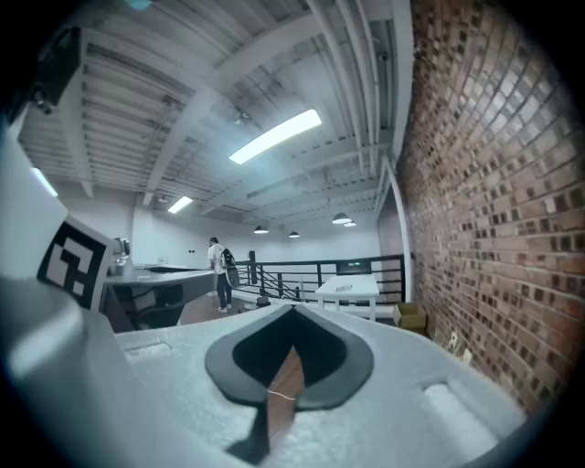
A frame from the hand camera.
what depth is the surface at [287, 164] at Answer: 260 cm
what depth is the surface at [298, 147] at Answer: 229 cm
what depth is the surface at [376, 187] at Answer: 347 cm
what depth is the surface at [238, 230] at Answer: 572 cm
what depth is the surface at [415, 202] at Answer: 142 cm
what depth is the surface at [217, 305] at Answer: 297 cm
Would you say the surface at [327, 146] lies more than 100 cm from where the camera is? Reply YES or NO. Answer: YES
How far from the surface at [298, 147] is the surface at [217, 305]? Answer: 397 cm
